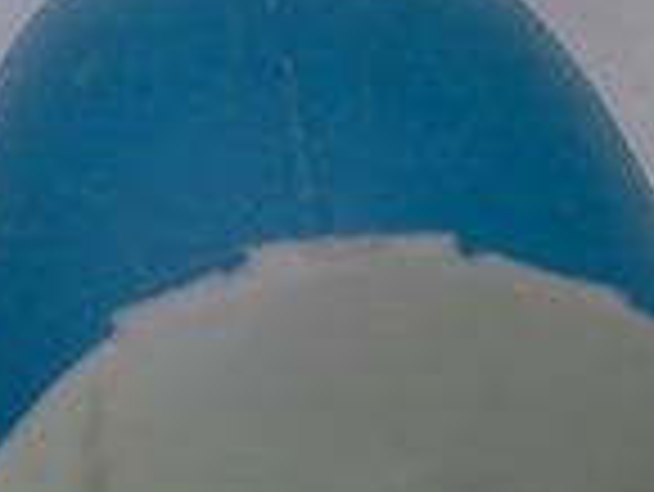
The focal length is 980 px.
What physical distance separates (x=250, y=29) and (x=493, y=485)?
49mm

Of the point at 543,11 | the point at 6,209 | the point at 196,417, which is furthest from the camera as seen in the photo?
the point at 543,11

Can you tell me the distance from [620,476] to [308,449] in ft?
0.069

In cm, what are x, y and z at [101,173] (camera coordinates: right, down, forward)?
(-2.0, -0.6, 8.5)

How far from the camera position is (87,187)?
0.084 meters

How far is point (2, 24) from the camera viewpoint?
22.7 centimetres

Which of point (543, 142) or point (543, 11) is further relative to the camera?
point (543, 11)

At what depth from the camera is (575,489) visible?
0.223 ft

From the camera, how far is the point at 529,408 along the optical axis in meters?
0.070

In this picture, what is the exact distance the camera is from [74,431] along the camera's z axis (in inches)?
2.57

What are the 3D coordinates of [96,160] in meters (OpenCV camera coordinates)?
(-0.021, -0.008, 0.085)

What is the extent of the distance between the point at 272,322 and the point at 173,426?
0.011m

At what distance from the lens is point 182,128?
0.283 ft

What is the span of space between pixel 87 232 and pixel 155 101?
15 millimetres

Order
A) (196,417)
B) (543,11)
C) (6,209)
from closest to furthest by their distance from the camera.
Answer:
(196,417) < (6,209) < (543,11)

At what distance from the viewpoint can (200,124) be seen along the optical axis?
86 mm

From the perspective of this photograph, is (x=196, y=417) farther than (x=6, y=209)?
No

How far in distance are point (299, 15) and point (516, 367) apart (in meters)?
0.042

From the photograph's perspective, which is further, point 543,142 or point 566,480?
point 543,142

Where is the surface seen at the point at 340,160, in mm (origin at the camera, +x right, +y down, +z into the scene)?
(1, -7, 85)

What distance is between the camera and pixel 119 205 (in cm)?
8.2

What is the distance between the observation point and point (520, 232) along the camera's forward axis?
0.087 meters
